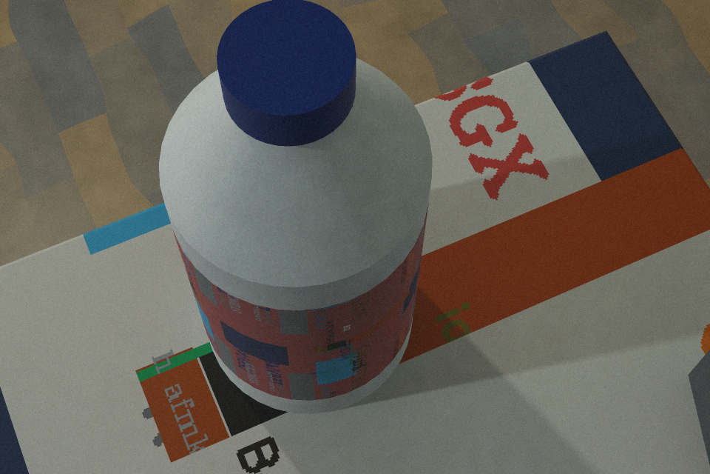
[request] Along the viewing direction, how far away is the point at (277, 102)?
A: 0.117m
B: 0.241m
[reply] B
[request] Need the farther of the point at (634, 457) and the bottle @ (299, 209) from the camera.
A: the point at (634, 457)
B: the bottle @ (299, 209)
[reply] A
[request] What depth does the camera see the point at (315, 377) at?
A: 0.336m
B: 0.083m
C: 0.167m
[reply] A
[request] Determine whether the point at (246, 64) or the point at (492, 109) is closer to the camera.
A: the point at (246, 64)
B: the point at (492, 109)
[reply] A
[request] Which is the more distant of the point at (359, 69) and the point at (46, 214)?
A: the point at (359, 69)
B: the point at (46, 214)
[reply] B
